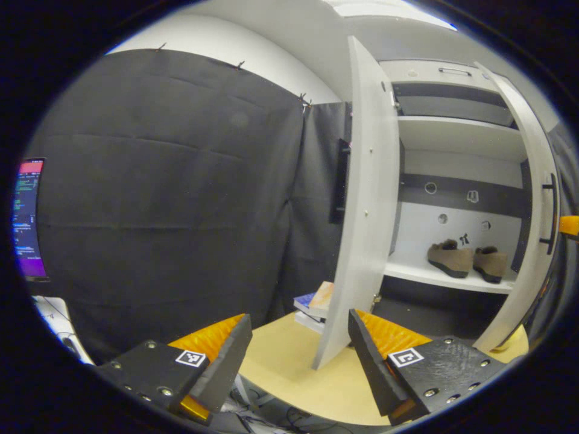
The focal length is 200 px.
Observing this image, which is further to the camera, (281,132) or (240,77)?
(281,132)

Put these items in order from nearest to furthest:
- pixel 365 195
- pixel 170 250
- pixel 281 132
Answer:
pixel 365 195, pixel 170 250, pixel 281 132

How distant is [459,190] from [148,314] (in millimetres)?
1439

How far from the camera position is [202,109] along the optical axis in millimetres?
730

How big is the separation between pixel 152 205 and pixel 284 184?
821 millimetres

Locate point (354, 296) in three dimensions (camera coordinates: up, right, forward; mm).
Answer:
(-158, 114, 297)

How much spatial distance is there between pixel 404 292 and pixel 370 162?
68.6cm

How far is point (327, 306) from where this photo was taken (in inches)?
27.36

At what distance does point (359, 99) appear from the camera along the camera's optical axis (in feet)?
0.739

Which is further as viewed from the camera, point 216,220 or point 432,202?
point 216,220

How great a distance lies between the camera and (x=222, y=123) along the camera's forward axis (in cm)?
83.7

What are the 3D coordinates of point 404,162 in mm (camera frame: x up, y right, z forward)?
(243, 446, 624)

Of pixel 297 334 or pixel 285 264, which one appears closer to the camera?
pixel 297 334

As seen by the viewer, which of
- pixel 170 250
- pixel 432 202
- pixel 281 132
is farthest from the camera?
pixel 281 132

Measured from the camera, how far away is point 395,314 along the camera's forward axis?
1.764 feet

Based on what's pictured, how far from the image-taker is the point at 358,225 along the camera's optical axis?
0.810 ft

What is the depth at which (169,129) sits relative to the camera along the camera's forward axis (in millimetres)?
630

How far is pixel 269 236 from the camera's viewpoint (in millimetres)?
1177

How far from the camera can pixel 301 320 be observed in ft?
2.361

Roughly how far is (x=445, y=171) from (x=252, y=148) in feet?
3.144

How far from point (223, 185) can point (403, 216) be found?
2.693 ft

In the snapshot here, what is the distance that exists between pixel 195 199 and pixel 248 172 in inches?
13.77

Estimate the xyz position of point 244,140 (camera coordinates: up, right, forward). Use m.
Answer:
(0.479, -0.249, 0.963)
